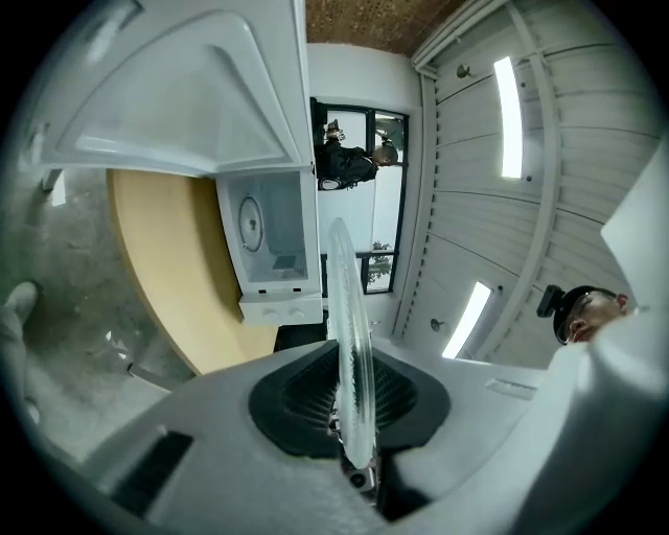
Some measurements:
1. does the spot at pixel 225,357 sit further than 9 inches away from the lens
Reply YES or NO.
YES
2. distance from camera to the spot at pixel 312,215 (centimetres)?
Around 35.8 centimetres
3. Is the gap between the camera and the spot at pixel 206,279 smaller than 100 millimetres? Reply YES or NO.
NO
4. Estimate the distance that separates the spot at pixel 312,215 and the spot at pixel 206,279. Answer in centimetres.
Around 28.3 centimetres
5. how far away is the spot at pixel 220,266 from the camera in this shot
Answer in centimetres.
Around 34.8 centimetres
